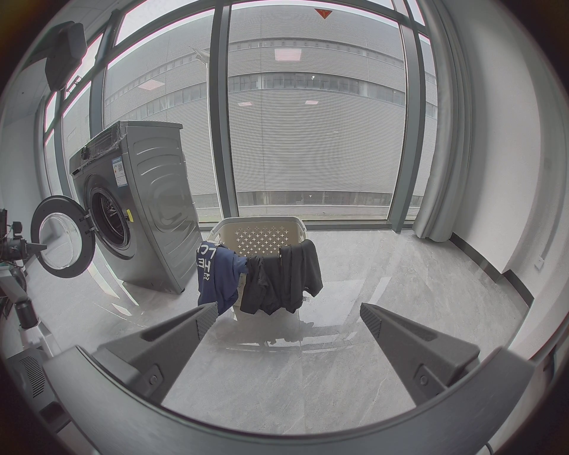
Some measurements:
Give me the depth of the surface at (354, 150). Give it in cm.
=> Roughly 108.2 centimetres.
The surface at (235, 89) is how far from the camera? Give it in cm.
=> Depth: 85.3 centimetres.
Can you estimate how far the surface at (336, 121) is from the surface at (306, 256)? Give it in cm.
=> About 105.9 centimetres apart.
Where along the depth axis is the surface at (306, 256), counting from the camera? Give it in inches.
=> Roughly 19.4 inches.
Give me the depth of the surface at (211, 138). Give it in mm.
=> About 904 millimetres from the camera.
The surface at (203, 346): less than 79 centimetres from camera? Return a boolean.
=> true
